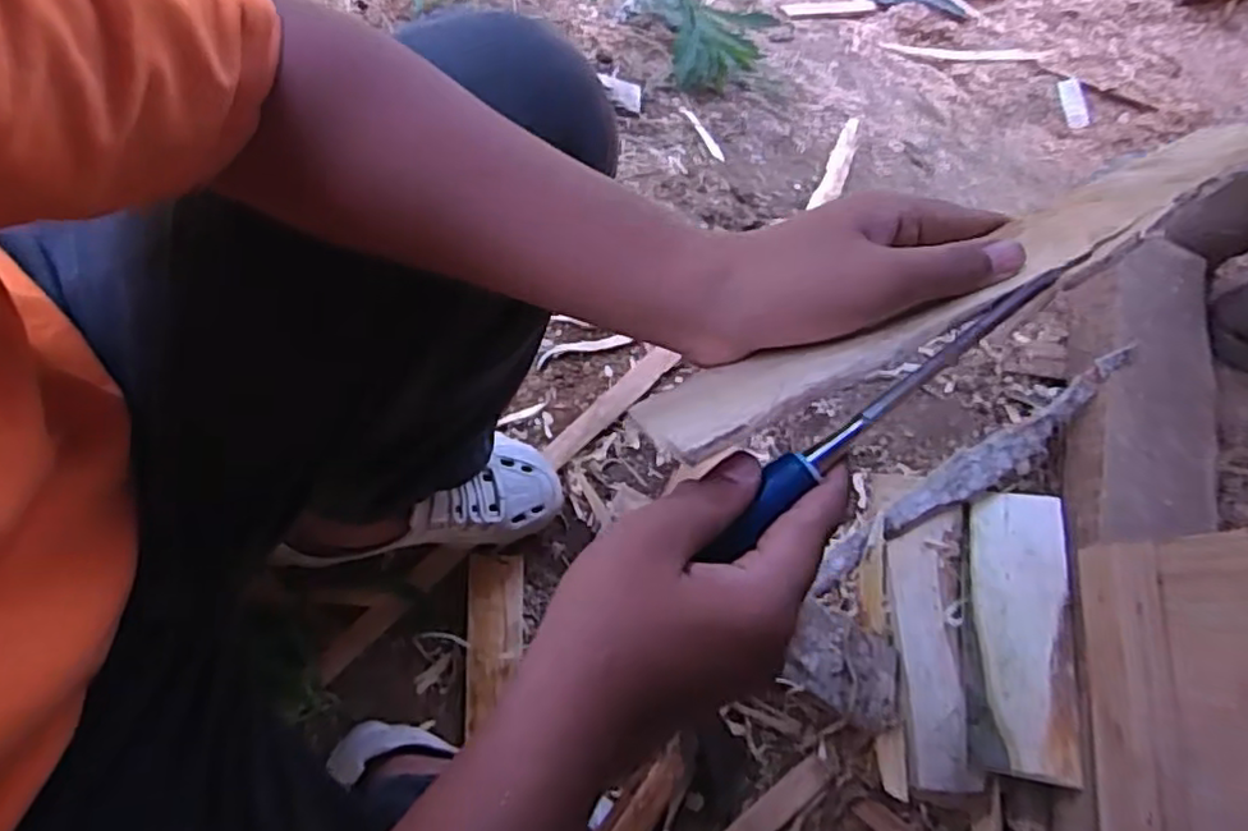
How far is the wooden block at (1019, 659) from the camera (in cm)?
73.7
